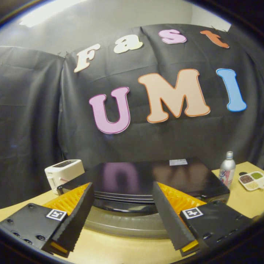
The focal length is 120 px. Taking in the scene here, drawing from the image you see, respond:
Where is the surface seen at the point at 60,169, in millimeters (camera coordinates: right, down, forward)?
(-326, 198, 456)

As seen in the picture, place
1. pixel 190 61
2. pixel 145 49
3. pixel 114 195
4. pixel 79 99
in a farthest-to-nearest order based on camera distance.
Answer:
pixel 79 99 → pixel 145 49 → pixel 190 61 → pixel 114 195

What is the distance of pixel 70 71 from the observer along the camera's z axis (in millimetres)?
853

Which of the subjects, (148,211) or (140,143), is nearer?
(148,211)

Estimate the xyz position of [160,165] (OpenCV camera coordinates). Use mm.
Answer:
(81, 106, 316)

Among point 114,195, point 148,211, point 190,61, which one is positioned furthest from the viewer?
point 190,61

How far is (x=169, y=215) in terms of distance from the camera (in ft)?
0.237

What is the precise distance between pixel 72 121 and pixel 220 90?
1.045 m

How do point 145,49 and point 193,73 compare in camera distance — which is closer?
point 193,73

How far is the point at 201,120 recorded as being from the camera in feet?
1.960

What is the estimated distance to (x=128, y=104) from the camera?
71.6 centimetres

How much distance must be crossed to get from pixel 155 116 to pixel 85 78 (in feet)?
2.101

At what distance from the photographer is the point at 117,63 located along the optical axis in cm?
71.2

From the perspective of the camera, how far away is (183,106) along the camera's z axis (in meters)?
0.618

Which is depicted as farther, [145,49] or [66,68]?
[66,68]

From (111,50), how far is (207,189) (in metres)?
1.051

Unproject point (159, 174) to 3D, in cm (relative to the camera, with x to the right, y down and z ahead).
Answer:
(6.5, 11.1, 25.7)

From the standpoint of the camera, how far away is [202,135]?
0.607m

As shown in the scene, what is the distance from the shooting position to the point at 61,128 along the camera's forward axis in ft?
2.745

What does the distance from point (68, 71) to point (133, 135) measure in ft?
2.949

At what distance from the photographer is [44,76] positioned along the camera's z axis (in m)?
0.712

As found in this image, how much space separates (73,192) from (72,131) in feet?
2.748

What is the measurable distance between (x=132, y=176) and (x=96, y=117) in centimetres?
63.5
